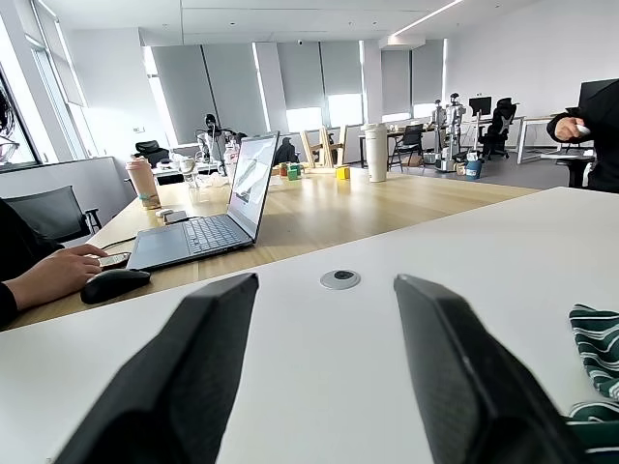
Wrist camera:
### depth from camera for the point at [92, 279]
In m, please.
Maybe 0.440 m.

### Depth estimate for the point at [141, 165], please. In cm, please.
Close to 111.8 cm.

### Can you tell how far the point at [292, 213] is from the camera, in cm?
75.6 cm.

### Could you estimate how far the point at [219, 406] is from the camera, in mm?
That's 73 mm.

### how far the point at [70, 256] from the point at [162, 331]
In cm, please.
Straight line: 58.2 cm.

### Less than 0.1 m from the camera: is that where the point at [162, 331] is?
yes

